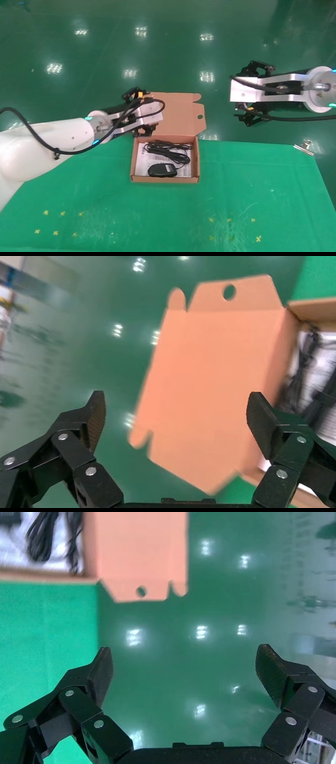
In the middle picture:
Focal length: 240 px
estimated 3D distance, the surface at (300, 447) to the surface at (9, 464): 11.8 cm
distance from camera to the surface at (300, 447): 10.3 cm
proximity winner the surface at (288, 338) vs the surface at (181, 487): the surface at (288, 338)
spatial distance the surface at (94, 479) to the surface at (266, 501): 5.6 cm
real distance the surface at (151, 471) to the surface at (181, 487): 7.9 cm
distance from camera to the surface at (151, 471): 46.5 cm
